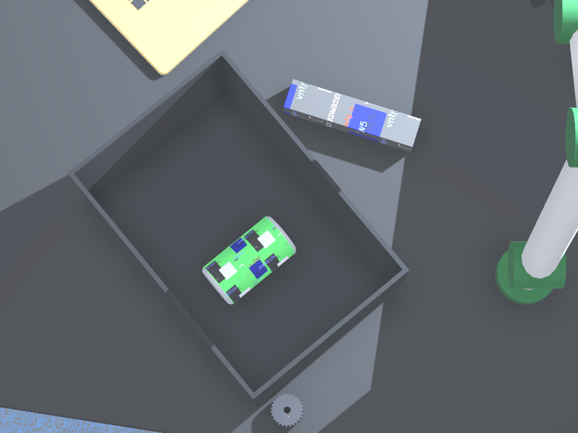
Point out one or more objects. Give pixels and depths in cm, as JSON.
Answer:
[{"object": "gear", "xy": [290, 404], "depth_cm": 231.9}, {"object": "box", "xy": [351, 115], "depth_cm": 236.7}]

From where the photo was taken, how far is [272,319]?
7.731 ft

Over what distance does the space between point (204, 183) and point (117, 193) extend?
0.12 meters

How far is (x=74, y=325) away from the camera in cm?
235.9

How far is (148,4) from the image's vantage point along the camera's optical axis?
241.9 cm

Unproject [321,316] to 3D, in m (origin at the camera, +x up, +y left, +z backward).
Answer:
(-0.141, -0.045, -2.357)

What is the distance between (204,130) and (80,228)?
22.6cm

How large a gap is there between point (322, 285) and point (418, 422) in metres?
0.23

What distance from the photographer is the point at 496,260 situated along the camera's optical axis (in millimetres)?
2372

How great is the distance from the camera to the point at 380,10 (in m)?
2.43

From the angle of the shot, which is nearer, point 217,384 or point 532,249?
point 532,249

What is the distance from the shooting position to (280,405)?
2.32 m

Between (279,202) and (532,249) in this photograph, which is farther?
(279,202)

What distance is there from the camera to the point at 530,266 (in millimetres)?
2191

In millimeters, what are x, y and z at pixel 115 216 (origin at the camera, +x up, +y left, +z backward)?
(1, 246, -2380)

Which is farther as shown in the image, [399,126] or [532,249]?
[399,126]

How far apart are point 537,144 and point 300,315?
41.9cm

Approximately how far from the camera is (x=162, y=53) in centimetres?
240.7
